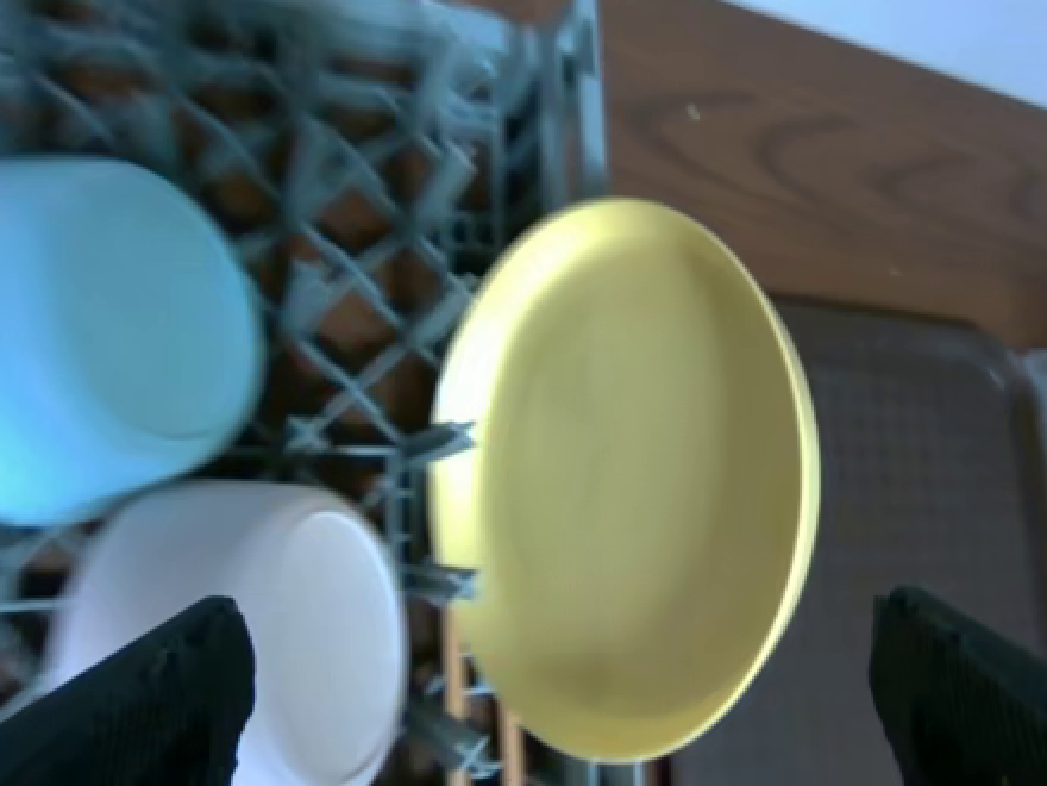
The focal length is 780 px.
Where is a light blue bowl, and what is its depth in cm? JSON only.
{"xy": [46, 370], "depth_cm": 20.4}
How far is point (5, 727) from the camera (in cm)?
6.1
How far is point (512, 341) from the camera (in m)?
0.32
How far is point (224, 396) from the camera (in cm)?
25.4
